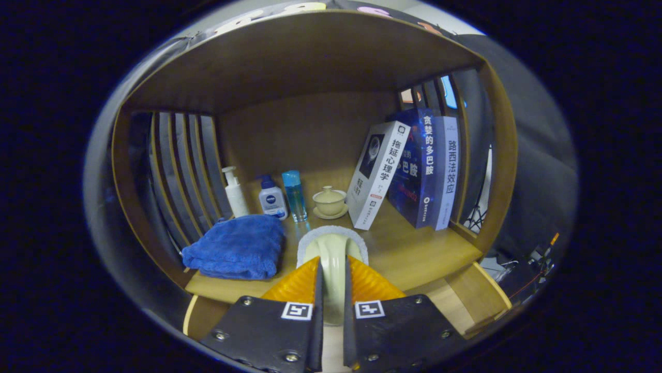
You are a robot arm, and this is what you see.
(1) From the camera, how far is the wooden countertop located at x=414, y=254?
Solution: Roughly 25.0 centimetres
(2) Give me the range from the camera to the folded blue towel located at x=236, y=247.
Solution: Roughly 22.5 centimetres
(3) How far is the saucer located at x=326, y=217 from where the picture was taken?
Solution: Roughly 39.8 centimetres
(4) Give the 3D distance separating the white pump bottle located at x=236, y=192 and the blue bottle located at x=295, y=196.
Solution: Roughly 15.4 centimetres
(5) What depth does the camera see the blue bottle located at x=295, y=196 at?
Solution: Roughly 38.9 centimetres
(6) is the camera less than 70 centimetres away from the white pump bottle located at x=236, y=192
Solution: Yep
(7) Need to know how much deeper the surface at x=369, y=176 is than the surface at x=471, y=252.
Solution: Roughly 13.3 centimetres
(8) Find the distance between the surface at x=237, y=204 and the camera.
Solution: Roughly 38.0 centimetres
